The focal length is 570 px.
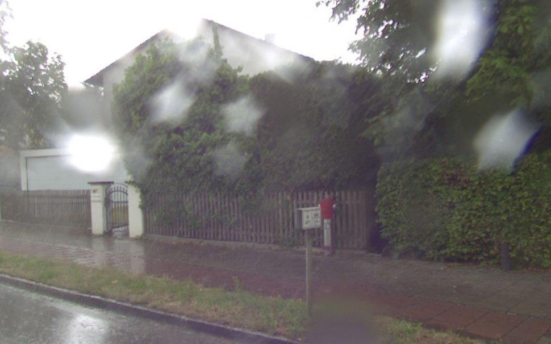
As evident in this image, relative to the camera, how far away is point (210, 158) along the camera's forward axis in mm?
11461

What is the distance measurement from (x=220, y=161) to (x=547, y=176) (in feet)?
18.8

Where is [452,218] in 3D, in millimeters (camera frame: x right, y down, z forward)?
(2601, 681, 8848)

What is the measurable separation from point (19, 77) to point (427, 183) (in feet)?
80.0

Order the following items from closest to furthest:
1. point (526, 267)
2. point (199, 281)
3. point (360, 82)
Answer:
point (526, 267) < point (360, 82) < point (199, 281)

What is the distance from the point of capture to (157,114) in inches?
497

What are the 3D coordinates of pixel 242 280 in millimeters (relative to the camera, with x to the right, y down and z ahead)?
(-699, 2155, 11475)

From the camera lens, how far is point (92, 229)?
1404cm

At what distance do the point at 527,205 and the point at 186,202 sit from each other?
6.63 meters

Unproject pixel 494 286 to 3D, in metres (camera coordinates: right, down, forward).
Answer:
(2.72, 1.41, 7.52)

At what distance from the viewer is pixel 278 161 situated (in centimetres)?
1049

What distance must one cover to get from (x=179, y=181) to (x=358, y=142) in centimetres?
410

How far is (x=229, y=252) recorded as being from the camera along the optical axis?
10.8 meters

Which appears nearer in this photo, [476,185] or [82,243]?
[476,185]

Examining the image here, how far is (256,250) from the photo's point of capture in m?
10.8

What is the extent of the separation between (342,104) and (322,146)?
2.54 ft

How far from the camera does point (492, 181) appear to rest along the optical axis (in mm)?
8510

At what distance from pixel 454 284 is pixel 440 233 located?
154cm

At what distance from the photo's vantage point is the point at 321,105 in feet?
32.7

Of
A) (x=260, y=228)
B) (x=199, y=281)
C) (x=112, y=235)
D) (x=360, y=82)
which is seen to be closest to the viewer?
(x=360, y=82)

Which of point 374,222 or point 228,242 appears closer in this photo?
point 374,222

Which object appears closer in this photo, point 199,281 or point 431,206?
point 431,206

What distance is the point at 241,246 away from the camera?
443 inches
